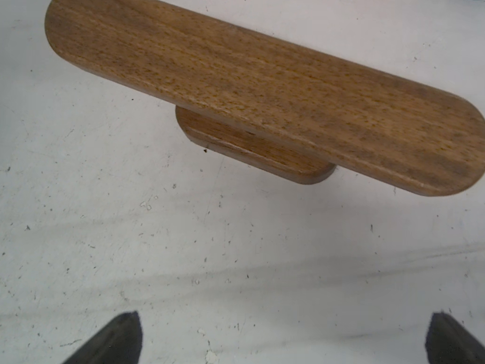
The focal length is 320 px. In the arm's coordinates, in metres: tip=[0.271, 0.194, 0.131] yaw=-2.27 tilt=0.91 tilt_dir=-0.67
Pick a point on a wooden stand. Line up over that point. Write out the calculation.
Wooden stand: pixel (266, 84)
Spot straight below the gripper: (291, 321)
Gap right in the picture ≈ -0.012 m
Gap up in the picture ≈ 0.109 m
Picture right, in the arm's axes = (cos(yaw), sin(yaw)) = (cos(-2.27), sin(-2.27)) = (-0.644, -0.765)
Picture up, in the arm's axes = (-sin(yaw), cos(yaw)) = (0.765, -0.644)
Move = gap right × picture right + gap up × picture up = -0.012 × (-0.644, -0.765) + 0.109 × (0.765, -0.644) = (0.091, -0.061) m
Target = tip + move = (0.271, 0.194) + (0.091, -0.061) = (0.362, 0.133) m
Distance to move = √(0.091² + (-0.061)²) = 0.110 m
Already lined up (within 0.02 m)? 0.110 ≥ 0.02, so no
